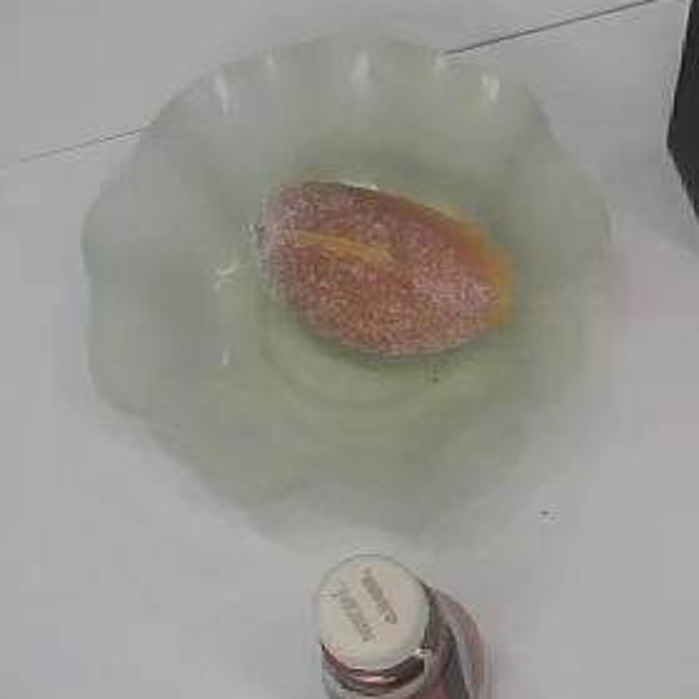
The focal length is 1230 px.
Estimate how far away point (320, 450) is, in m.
0.52
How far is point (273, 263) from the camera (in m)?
0.52
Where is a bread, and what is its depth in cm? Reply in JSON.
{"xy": [390, 275], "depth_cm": 49.8}
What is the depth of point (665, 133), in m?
0.58
